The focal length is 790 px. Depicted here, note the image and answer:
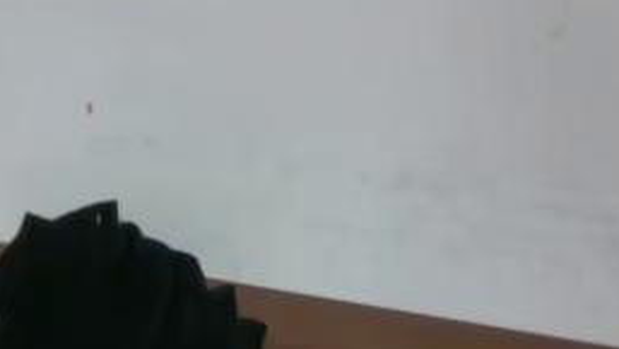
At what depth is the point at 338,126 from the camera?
2.185 feet

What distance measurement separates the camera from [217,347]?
2.006 feet

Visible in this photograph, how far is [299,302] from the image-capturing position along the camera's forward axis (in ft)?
2.47

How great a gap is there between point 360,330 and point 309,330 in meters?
0.05

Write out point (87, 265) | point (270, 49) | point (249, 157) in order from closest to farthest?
point (87, 265), point (270, 49), point (249, 157)

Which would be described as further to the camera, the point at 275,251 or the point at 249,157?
the point at 275,251

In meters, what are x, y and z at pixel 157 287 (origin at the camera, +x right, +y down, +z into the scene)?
(-0.116, 0.086, 0.581)

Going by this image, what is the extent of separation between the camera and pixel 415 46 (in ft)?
2.06

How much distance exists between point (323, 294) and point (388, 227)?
0.10m

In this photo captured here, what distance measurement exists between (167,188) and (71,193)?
9.5 cm

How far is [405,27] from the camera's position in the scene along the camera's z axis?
619mm

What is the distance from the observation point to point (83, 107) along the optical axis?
0.68m

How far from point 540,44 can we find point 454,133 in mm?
94

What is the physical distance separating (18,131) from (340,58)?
297 mm

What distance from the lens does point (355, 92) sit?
64.9cm

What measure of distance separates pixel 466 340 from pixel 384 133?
0.725 feet

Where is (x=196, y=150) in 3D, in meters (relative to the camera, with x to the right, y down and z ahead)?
(-0.101, -0.020, 0.689)

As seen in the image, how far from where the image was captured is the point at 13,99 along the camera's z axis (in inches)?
26.71

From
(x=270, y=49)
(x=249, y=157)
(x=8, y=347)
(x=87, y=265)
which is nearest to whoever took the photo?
(x=8, y=347)

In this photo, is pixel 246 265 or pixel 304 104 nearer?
pixel 304 104

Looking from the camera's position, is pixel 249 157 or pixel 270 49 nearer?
pixel 270 49

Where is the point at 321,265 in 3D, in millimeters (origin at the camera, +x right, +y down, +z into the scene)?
(10, 87, 742)

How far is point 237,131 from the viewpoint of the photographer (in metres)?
0.68
